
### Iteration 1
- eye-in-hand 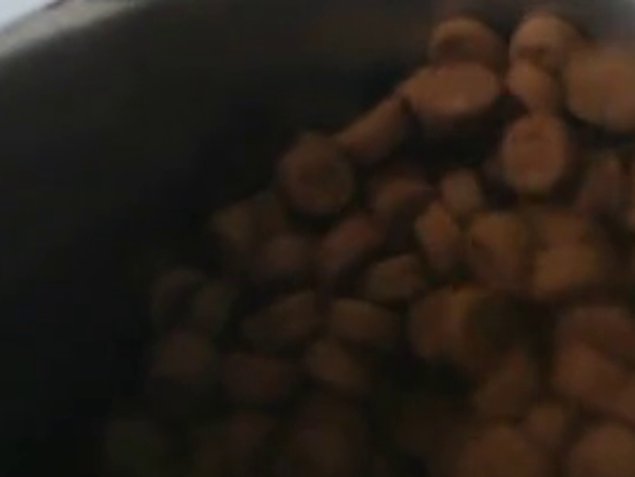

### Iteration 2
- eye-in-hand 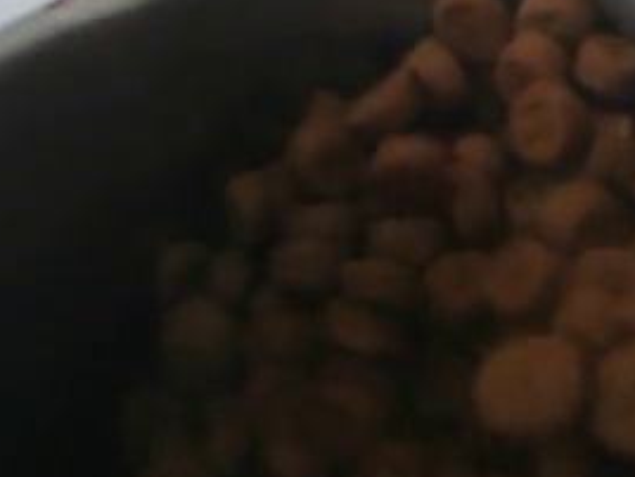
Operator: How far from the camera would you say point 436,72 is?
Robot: ~112 millimetres
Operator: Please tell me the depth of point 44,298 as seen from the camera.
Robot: ~113 millimetres
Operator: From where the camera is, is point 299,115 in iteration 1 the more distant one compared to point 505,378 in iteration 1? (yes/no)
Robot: yes
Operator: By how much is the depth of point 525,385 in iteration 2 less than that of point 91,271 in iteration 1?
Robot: 24 millimetres
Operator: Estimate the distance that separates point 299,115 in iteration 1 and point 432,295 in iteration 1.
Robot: ~24 millimetres
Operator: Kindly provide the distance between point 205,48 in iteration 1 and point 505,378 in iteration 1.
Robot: ~42 millimetres
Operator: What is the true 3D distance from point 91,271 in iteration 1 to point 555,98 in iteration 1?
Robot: ~48 millimetres
